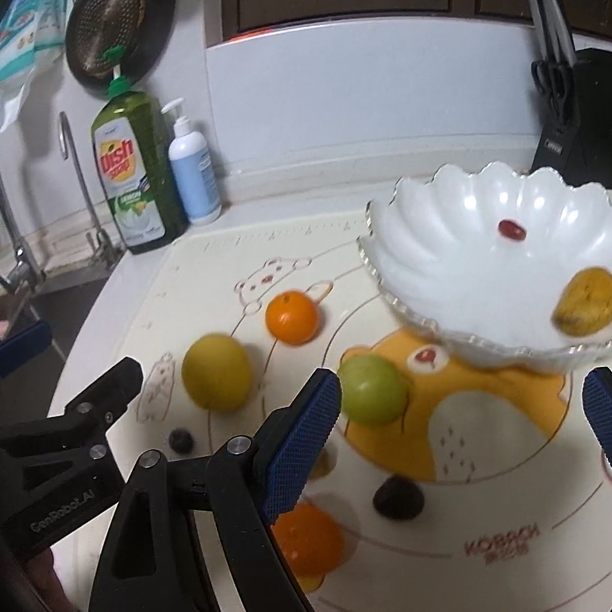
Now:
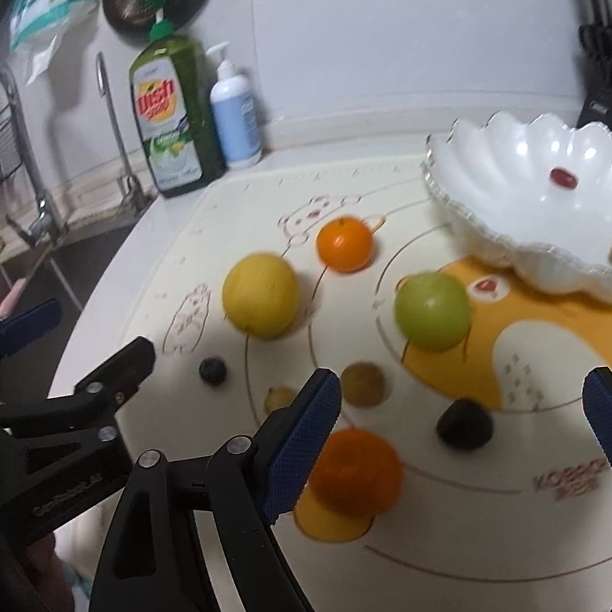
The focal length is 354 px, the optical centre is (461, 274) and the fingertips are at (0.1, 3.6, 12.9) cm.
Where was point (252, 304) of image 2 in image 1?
[209, 385]
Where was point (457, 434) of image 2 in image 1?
[391, 506]
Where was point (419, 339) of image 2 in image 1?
[358, 417]
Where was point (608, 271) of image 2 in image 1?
[534, 352]
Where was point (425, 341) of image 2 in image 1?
[363, 418]
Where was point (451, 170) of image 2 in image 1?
[394, 234]
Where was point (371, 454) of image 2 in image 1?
[316, 522]
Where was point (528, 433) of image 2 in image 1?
[458, 504]
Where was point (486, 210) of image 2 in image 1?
[431, 273]
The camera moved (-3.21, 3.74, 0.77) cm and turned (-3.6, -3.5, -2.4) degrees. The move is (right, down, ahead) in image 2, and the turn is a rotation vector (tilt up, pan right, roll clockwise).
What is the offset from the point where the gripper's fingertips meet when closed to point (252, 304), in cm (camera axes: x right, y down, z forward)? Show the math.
In image 1: (209, 385)
Lens distortion: too large to triangulate
Depth: about 18.7 cm
Right of the camera: about -12.7 cm
Down from the camera: about 1.9 cm
From the fingertips = (right, down, depth) - fingertips = (-12.7, 1.9, 18.7) - (0.1, 3.6, 12.9) = (-12.8, -1.7, 5.8) cm
Between the fingers? no
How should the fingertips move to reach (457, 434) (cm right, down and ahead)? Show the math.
In image 1: (391, 506)
Lens distortion: too large to triangulate
Depth: about 16.3 cm
Right of the camera: about -0.2 cm
Down from the camera: about 8.0 cm
From the fingertips = (right, down, depth) - fingertips = (-0.2, 8.0, 16.3) - (0.1, 3.6, 12.9) = (-0.3, 4.4, 3.4) cm
Between the fingers? no
